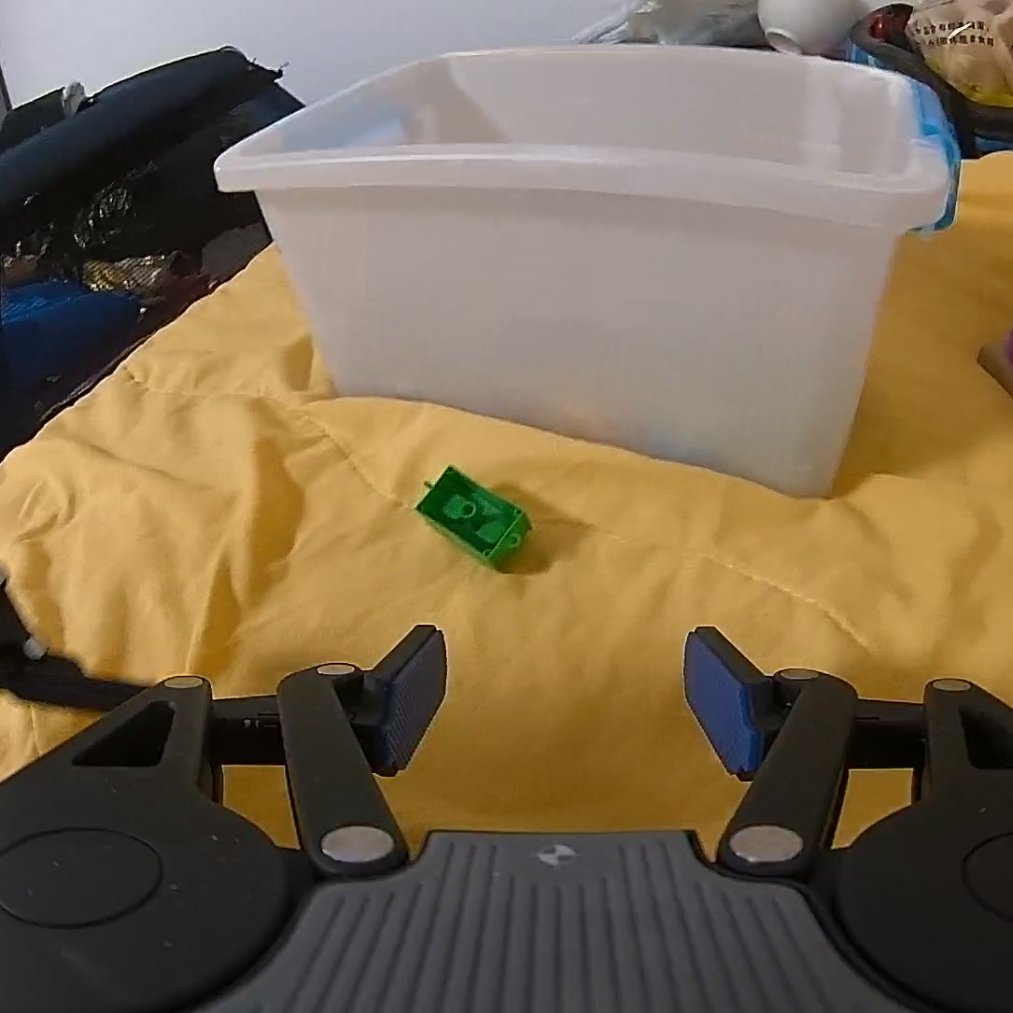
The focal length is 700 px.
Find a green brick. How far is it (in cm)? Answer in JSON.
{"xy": [475, 516], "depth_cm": 24.3}
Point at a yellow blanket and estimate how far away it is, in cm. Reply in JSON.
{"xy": [903, 626], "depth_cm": 20.6}
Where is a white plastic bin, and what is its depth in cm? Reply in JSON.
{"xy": [595, 262], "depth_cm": 21.3}
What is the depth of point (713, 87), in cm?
29.4
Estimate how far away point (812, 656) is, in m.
0.205
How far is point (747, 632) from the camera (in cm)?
21.5
